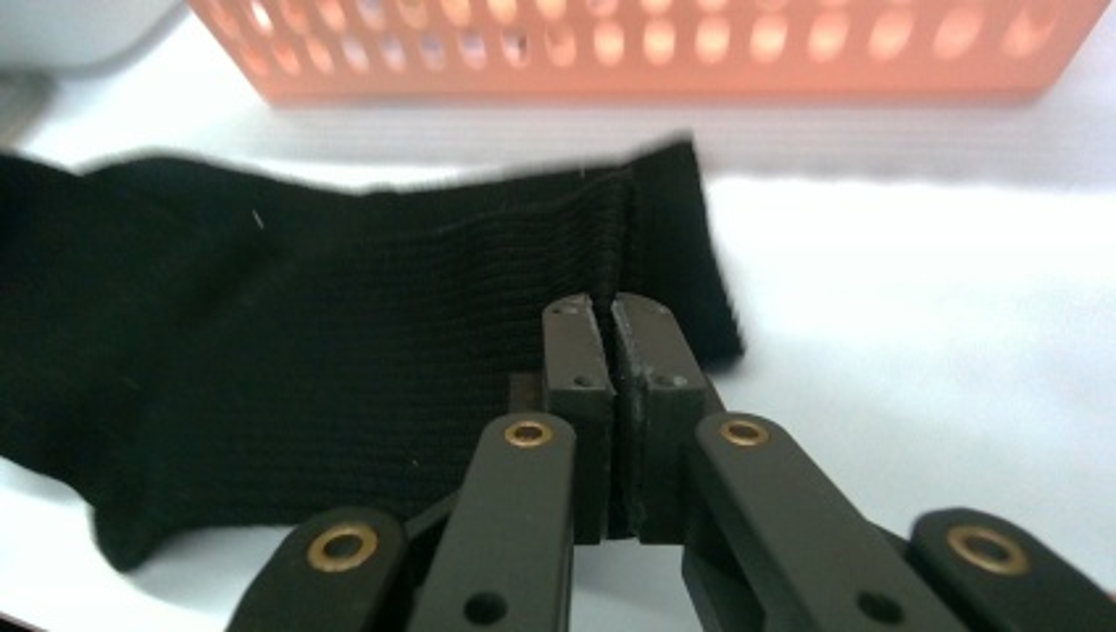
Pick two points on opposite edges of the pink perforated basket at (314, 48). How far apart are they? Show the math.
True size ~ 26.0 cm
Edge pixels: (227, 50), (1075, 50)
Size in pixels = 1075 - 227 = 848 px
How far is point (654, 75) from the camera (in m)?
0.17
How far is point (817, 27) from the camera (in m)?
0.15
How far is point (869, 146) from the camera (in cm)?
15.6
